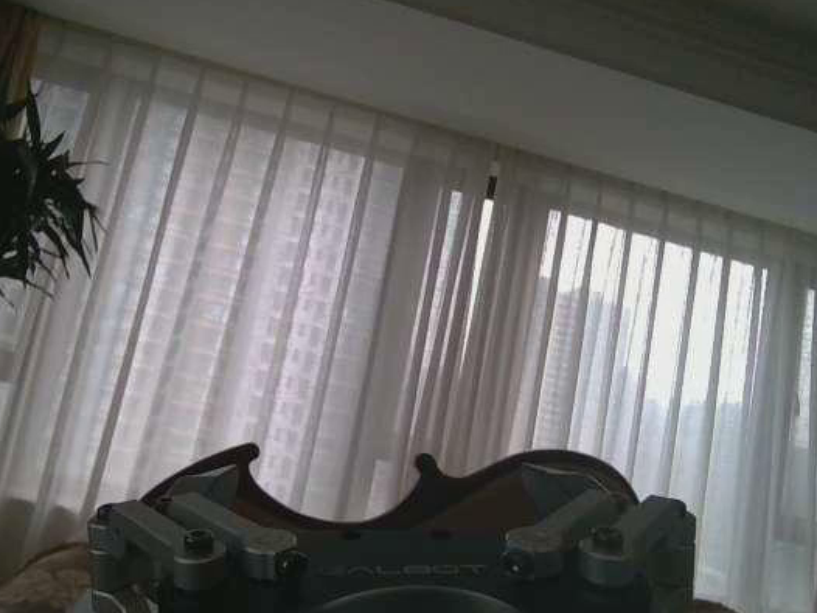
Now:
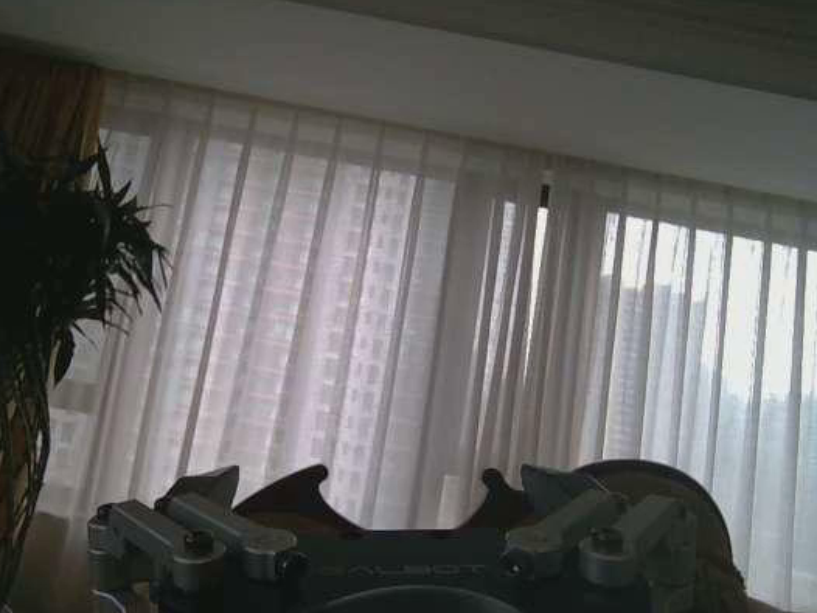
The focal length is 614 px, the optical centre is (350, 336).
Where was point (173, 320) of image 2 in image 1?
[103, 295]
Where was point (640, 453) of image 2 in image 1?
[567, 445]
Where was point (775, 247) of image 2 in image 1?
[703, 255]
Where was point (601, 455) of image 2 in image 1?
[531, 445]
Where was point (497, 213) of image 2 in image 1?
[444, 202]
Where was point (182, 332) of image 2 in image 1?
[113, 308]
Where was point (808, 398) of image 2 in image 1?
[723, 399]
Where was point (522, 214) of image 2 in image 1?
[468, 205]
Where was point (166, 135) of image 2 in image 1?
[105, 93]
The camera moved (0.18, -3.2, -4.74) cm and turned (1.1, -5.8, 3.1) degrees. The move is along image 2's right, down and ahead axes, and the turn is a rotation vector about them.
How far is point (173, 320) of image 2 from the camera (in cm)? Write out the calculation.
In image 1: (103, 295)
Lens distortion: small
With the camera's turn undone = (103, 295) rotated by (-1.1, 5.8, -3.1) degrees = (171, 319)
Shift in x = 171 - 173 = -2 px, too small to triangulate
Depth ~ 252.2 cm
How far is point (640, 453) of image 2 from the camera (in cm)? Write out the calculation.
In image 1: (567, 445)
Lens distortion: small
With the camera's turn undone = (567, 445) rotated by (-1.1, 5.8, -3.1) degrees = (647, 448)
Shift in x = 647 - 640 = 7 px, too small to triangulate
Depth ~ 259.6 cm
